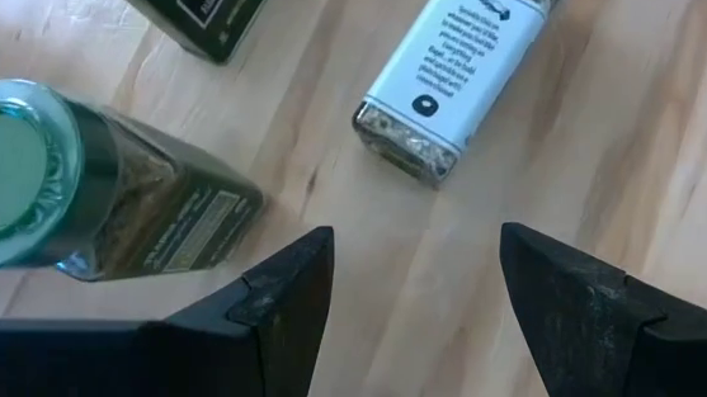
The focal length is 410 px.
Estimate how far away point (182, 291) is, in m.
0.19
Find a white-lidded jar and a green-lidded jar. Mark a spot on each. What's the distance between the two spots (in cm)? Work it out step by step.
White-lidded jar: at (449, 69), depth ~ 14.7 cm
Green-lidded jar: at (102, 201), depth ~ 10.0 cm
Gap in the image plane ~ 10.3 cm
Depth gap = 14.7 - 10.0 = 4.7 cm
Total distance = sqrt(gap in the image plane**2 + depth gap**2) = sqrt(10.3**2 + 4.7**2) = 11.3 cm
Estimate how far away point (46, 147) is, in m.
0.09
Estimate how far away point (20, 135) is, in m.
0.09
